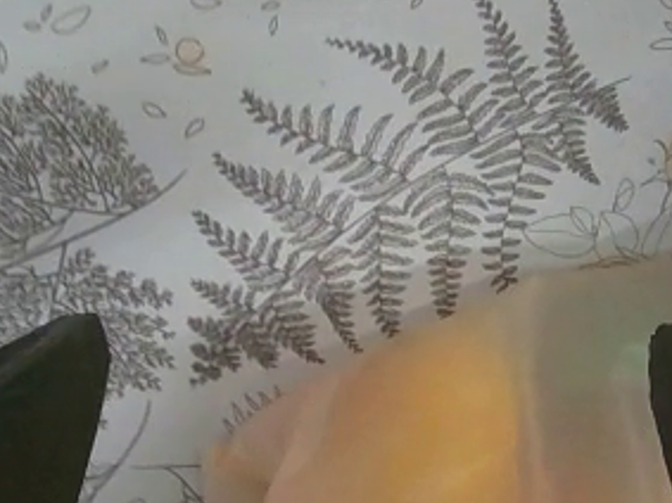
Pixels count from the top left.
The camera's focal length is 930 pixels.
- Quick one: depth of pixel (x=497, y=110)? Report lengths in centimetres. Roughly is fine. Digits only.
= 28
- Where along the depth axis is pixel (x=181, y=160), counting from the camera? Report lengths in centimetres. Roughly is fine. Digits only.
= 27
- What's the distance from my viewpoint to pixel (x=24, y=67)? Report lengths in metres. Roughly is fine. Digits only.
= 0.25
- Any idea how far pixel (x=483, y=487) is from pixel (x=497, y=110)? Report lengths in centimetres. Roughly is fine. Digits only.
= 11
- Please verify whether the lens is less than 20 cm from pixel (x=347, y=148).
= No.
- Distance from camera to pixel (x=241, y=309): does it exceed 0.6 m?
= No.
